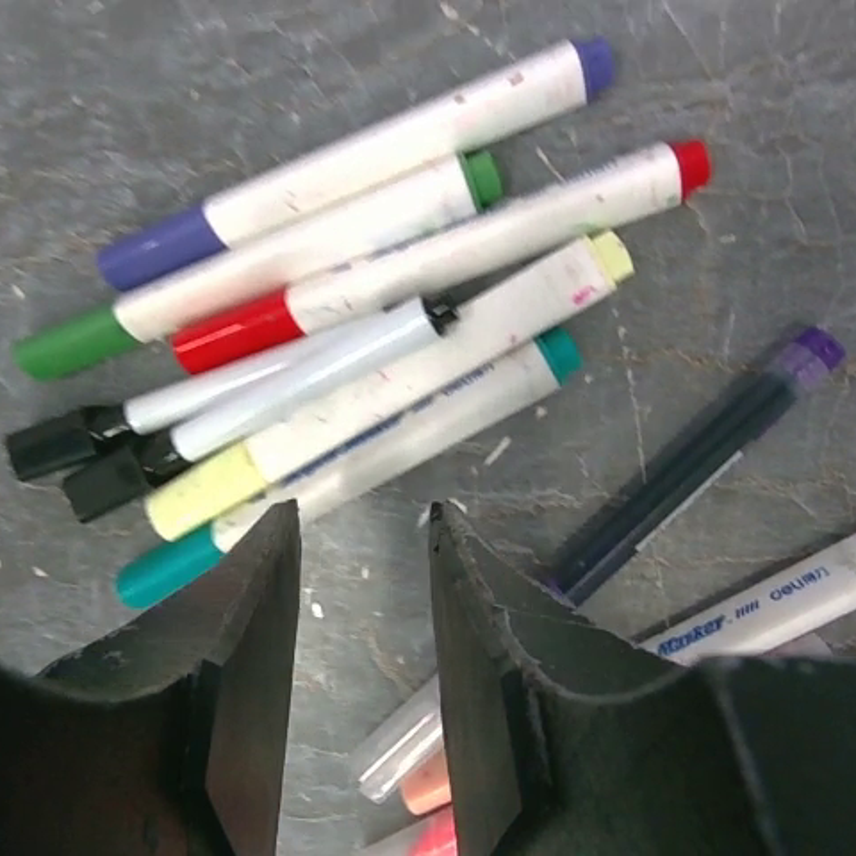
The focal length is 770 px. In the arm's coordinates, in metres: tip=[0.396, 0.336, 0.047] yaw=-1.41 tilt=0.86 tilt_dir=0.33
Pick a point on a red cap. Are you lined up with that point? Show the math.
Red cap: at (252, 329)
Going straight down, the gripper lands at: (392, 495)
Offset right in the image ≈ -0.031 m
Offset up in the image ≈ 0.038 m
Image right, in the arm's axes = (cos(yaw), sin(yaw)) = (cos(-1.41), sin(-1.41)) = (0.160, -0.987)
Image up, in the arm's axes = (-sin(yaw), cos(yaw)) = (0.987, 0.160)
Move = offset right × image right + offset up × image up = -0.031 × (0.160, -0.987) + 0.038 × (0.987, 0.160) = (0.033, 0.037) m
Goal = tip + move = (0.396, 0.336) + (0.033, 0.037) = (0.429, 0.373) m
Length of the move = √(0.033² + 0.037²) = 0.050 m
Lined up (within 0.02 m)? 0.050 ≥ 0.02, so no
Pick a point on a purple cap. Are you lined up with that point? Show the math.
Purple cap: at (173, 241)
Going straight down, the gripper lands at: (392, 495)
Offset right in the image ≈ -0.050 m
Offset up in the image ≈ 0.059 m
Image right, in the arm's axes = (cos(yaw), sin(yaw)) = (cos(-1.41), sin(-1.41)) = (0.160, -0.987)
Image up, in the arm's axes = (-sin(yaw), cos(yaw)) = (0.987, 0.160)
Move = offset right × image right + offset up × image up = -0.050 × (0.160, -0.987) + 0.059 × (0.987, 0.160) = (0.050, 0.059) m
Goal = tip + move = (0.396, 0.336) + (0.050, 0.059) = (0.446, 0.395) m
Length of the move = √(0.050² + 0.059²) = 0.077 m
Lined up (within 0.02 m)? 0.077 ≥ 0.02, so no
